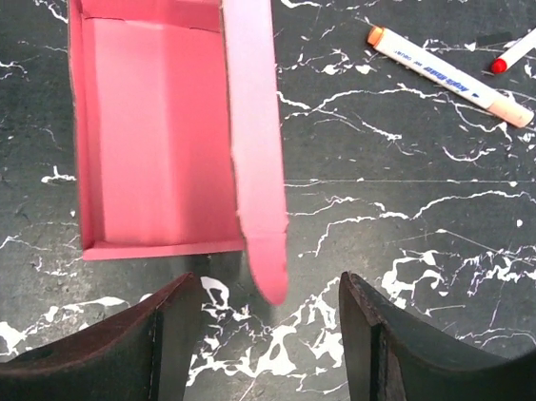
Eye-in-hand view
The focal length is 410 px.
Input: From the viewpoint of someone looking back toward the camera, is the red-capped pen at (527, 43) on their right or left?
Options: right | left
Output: left
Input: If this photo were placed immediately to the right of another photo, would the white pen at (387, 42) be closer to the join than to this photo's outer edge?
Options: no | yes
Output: no
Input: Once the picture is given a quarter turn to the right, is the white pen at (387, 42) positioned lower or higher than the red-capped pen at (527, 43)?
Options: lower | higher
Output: higher
